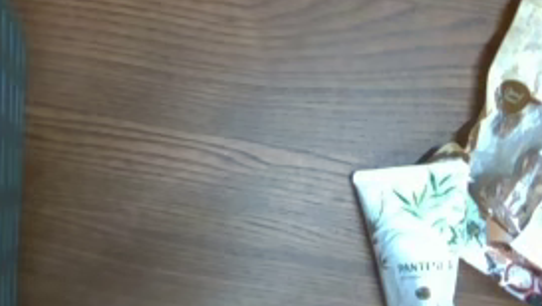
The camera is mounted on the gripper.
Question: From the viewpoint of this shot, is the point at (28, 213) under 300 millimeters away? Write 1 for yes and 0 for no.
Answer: 0

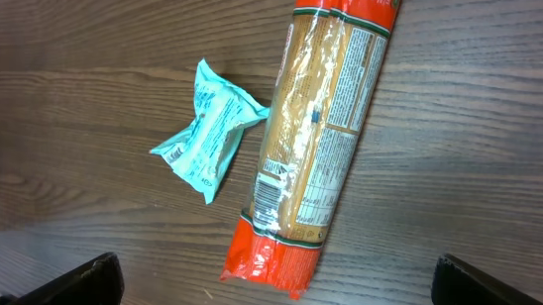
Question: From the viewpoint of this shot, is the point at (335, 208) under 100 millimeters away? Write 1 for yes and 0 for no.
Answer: 0

